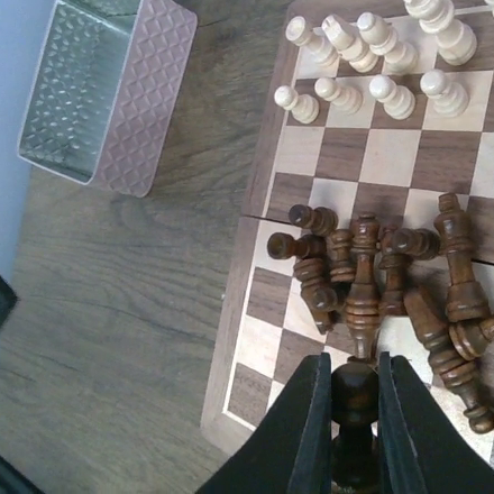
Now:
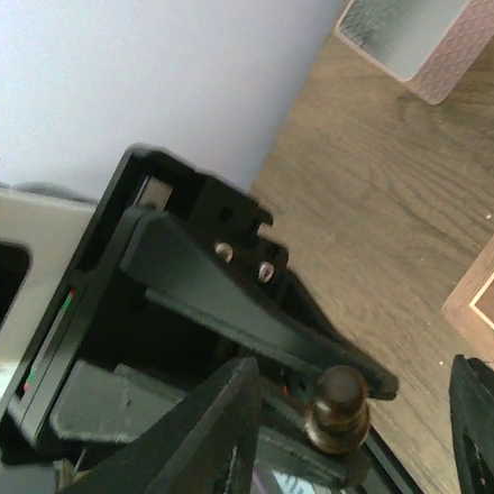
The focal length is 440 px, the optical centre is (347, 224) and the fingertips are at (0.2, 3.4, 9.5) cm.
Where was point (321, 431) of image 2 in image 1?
out of view
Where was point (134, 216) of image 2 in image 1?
out of view
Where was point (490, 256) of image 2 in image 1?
[224, 345]
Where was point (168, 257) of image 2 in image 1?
out of view
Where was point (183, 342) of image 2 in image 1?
out of view
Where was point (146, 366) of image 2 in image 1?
out of view
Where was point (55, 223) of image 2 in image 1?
out of view
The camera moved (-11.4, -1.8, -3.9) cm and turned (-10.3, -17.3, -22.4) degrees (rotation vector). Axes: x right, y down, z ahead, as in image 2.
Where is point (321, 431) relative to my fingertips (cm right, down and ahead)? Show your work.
Same point in image 1: out of view, so can't triangulate
Depth by eye ~ 9.3 cm
Right of the camera = (x - centre x) * depth / focal length = (321 - 347) * 9.3 / 440 = -0.5 cm
Down from the camera = (y - centre y) * depth / focal length = (431 - 224) * 9.3 / 440 = 4.4 cm
From the fingertips = (right, down, depth) - fingertips = (-0.5, 4.4, 9.3) - (0.2, 3.4, 9.5) = (-0.7, 1.0, -0.2) cm
If I closed now, would that point be between the fingertips? yes
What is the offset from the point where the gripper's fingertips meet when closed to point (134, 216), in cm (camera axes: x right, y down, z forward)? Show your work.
Same point in image 1: out of view, so can't triangulate
Depth by eye ~ 12.6 cm
Right of the camera = (x - centre x) * depth / focal length = (134 - 347) * 12.6 / 440 = -6.1 cm
Down from the camera = (y - centre y) * depth / focal length = (216 - 224) * 12.6 / 440 = -0.2 cm
From the fingertips = (right, down, depth) - fingertips = (-6.1, -0.2, 12.6) - (0.2, 3.4, 9.5) = (-6.3, -3.6, 3.1) cm
If I closed now, would that point be between the fingertips? no
